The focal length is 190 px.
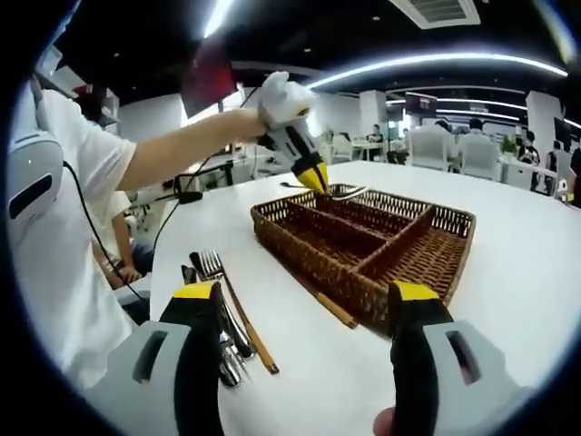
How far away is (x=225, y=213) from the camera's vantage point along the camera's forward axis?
19.57 inches

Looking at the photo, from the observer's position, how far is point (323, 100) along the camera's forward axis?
4.675 m

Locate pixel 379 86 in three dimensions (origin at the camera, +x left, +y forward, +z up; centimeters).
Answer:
(-214.7, 430.5, 323.2)

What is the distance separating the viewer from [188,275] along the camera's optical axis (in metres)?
0.242

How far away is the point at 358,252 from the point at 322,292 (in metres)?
0.087

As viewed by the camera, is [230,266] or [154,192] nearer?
[230,266]

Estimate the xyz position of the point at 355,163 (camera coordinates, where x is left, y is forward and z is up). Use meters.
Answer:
(-0.341, 1.168, 0.250)

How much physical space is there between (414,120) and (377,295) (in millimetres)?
3316

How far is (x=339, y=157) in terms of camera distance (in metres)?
3.630

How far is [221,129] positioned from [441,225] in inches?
16.95

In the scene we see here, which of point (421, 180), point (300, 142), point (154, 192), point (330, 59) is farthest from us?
point (330, 59)

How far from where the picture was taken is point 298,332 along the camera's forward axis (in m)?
0.159

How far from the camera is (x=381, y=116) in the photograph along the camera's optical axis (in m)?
4.699

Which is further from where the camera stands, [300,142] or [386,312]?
[300,142]

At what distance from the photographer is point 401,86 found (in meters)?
3.864

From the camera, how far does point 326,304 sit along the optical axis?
0.618ft

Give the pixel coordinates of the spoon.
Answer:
(353, 193)

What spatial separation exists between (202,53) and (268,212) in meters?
0.896
